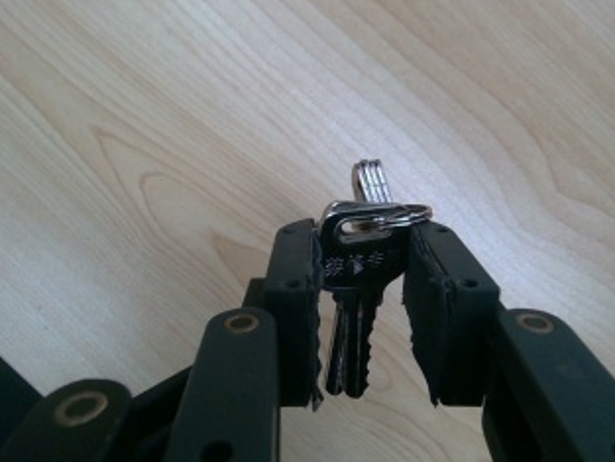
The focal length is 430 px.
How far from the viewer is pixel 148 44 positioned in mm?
198

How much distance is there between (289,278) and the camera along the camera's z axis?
80 mm

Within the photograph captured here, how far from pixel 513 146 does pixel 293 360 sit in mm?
163

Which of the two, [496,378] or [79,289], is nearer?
[496,378]

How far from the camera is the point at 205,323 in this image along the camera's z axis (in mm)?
191

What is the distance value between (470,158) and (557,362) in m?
0.148

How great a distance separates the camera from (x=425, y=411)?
0.616 feet

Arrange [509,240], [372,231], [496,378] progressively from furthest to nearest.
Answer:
[509,240]
[372,231]
[496,378]

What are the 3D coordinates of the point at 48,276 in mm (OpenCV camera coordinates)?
(-114, 20, 193)

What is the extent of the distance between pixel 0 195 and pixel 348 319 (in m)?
0.172

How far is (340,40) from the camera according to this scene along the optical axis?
196 mm

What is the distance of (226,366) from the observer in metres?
0.062

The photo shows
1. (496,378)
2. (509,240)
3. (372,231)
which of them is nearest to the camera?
(496,378)

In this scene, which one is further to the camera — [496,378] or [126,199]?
[126,199]

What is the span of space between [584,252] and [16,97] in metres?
0.268

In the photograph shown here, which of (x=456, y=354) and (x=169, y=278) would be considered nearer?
(x=456, y=354)

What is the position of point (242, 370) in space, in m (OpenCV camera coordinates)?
(-0.009, 0.020, 0.061)

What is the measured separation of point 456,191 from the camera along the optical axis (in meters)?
0.192

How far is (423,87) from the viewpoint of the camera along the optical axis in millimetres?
195

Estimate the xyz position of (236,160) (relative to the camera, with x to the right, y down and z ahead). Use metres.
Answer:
(-0.032, -0.032, 0.194)

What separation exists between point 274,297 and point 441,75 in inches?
6.31

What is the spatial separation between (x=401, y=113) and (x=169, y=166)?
0.354 feet

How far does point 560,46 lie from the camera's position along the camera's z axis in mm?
195
